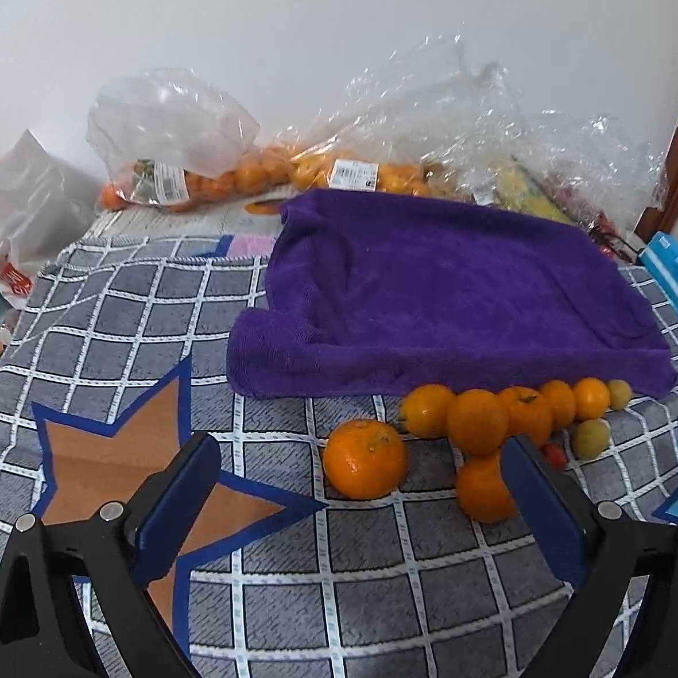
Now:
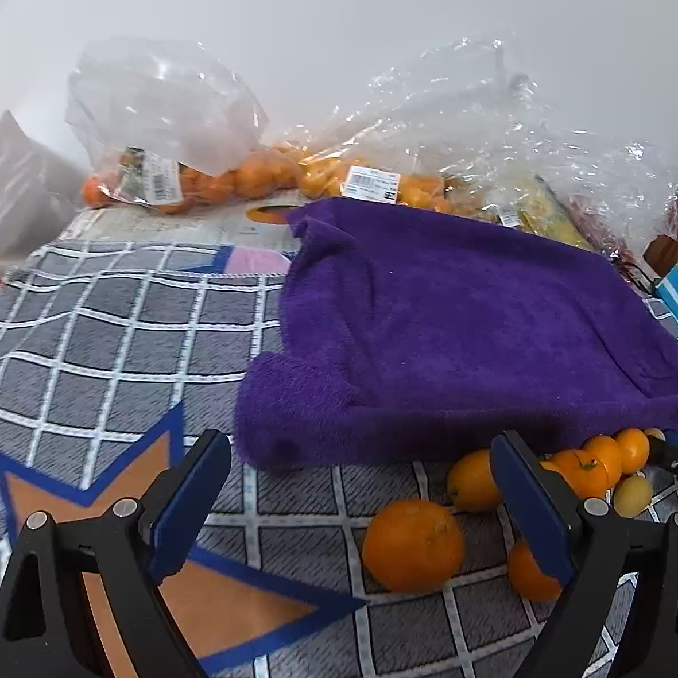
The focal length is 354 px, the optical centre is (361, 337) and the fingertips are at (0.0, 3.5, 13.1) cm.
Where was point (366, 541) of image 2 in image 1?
[325, 452]
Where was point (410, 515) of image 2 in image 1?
[359, 428]
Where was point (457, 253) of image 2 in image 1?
[430, 230]
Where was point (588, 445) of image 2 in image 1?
[540, 388]
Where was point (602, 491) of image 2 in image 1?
[549, 428]
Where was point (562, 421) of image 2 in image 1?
[514, 365]
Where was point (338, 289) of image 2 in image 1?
[313, 261]
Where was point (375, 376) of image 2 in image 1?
[343, 328]
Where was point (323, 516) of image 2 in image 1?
[294, 434]
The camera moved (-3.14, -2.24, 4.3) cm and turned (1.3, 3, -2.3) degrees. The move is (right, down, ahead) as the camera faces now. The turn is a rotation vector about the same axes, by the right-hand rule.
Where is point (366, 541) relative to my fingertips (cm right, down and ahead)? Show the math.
Same point in image 1: (325, 452)
Lens distortion: too large to triangulate
Depth by eye ≈ 12.4 cm
Right of the camera ≈ 0.2 cm
Down from the camera ≈ 8.1 cm
From the fingertips = (right, down, depth) - fingertips = (0.2, 8.1, 12.4) - (0.0, 3.5, 13.1) = (0.2, 4.6, -0.7) cm
Between the fingers? no
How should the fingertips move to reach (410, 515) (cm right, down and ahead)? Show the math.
Same point in image 1: (359, 428)
Lens distortion: too large to triangulate
Depth by eye ≈ 12.6 cm
Right of the camera ≈ 2.0 cm
Down from the camera ≈ 7.0 cm
From the fingertips = (right, down, depth) - fingertips = (2.0, 7.0, 12.6) - (0.0, 3.5, 13.1) = (2.0, 3.5, -0.5) cm
Between the fingers? no
